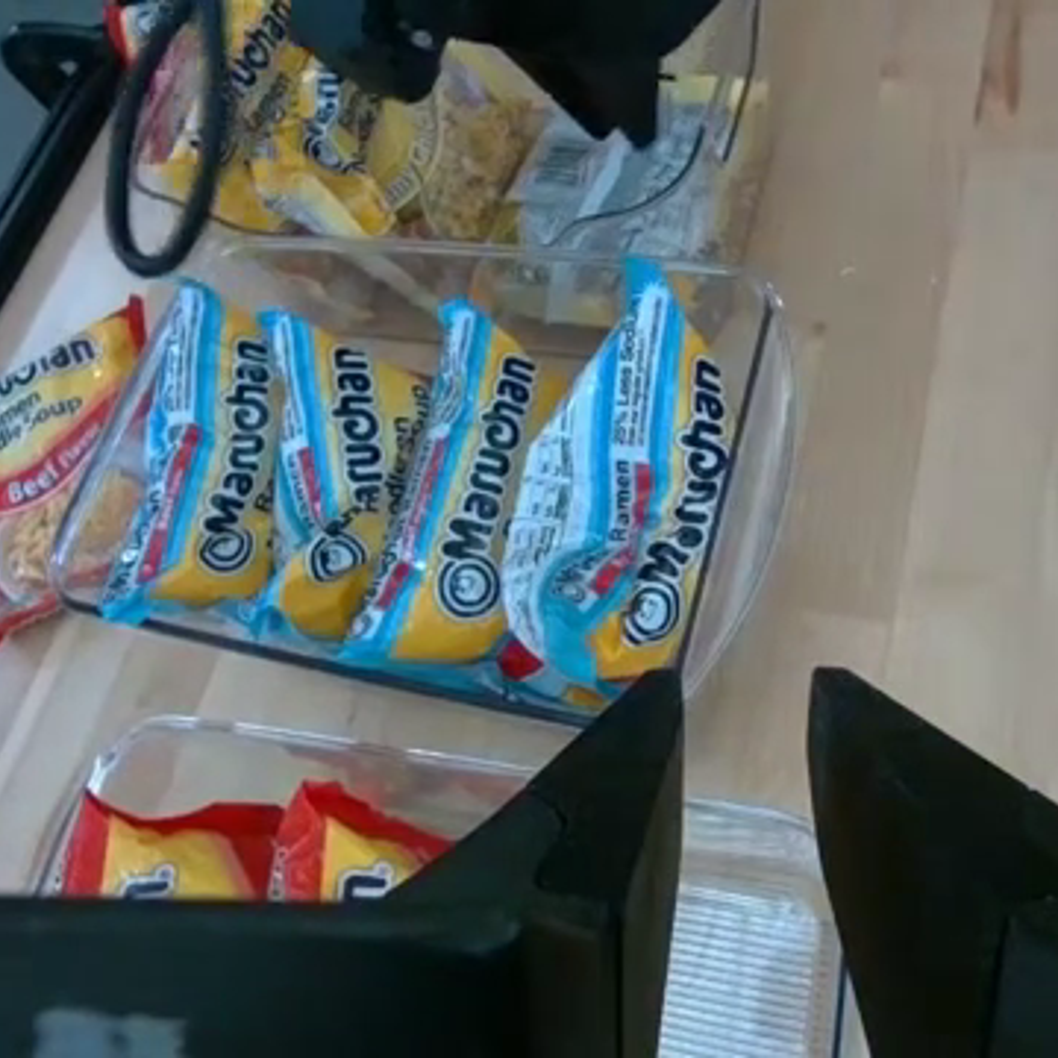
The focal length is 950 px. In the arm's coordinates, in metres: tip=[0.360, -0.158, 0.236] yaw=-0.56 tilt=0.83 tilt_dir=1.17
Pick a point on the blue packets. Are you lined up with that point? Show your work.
Blue packets: pixel (424, 486)
Going straight down, the gripper lands at: (810, 914)
Offset right in the picture ≈ -0.116 m
Offset up in the picture ≈ 0.129 m
Picture right, in the arm's axes = (cos(yaw), sin(yaw)) = (cos(-0.56), sin(-0.56)) = (0.847, -0.531)
Picture up, in the arm's axes = (-sin(yaw), cos(yaw)) = (0.531, 0.847)
Move = offset right * picture right + offset up * picture up = -0.116 * (0.847, -0.531) + 0.129 * (0.531, 0.847) = (-0.030, 0.171) m
Target = tip + move = (0.360, -0.158) + (-0.030, 0.171) = (0.330, 0.013) m
Length of the move = sqrt((-0.030)^2 + 0.171^2) = 0.174 m
Lined up (within 0.02 m)? 0.174 >= 0.02, so no
